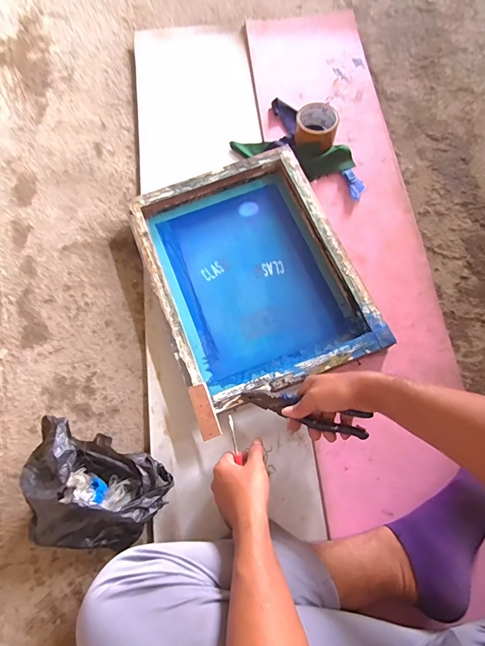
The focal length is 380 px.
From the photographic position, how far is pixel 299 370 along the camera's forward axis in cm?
62.9

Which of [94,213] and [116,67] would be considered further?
[116,67]

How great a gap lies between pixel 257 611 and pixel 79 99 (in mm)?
1055

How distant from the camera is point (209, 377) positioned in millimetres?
663

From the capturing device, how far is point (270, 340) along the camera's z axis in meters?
0.686

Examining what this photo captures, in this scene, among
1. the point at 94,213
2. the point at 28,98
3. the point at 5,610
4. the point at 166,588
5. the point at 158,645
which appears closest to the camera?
the point at 158,645

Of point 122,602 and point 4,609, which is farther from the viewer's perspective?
point 4,609

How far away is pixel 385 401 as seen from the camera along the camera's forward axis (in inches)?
18.69

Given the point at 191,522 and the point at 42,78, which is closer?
the point at 191,522

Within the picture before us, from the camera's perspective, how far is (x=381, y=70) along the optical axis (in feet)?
2.981

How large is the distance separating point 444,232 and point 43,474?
825mm

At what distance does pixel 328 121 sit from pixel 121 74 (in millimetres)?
510

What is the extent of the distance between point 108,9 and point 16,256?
72.3 cm

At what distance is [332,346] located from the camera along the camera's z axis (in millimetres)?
675

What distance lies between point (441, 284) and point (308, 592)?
0.573 meters

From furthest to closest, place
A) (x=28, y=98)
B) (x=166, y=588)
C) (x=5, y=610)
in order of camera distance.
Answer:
(x=28, y=98) → (x=5, y=610) → (x=166, y=588)

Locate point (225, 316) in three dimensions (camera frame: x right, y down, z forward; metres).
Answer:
(-0.033, -0.012, 0.706)

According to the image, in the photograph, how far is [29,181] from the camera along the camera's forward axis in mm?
822

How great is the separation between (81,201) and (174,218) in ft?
0.700

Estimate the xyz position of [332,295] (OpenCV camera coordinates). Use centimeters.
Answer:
(16.5, -4.9, 70.7)

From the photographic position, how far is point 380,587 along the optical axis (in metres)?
0.499

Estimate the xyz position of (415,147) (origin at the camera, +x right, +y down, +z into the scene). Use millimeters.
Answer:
(372, -378, 843)

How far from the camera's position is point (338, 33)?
0.931m
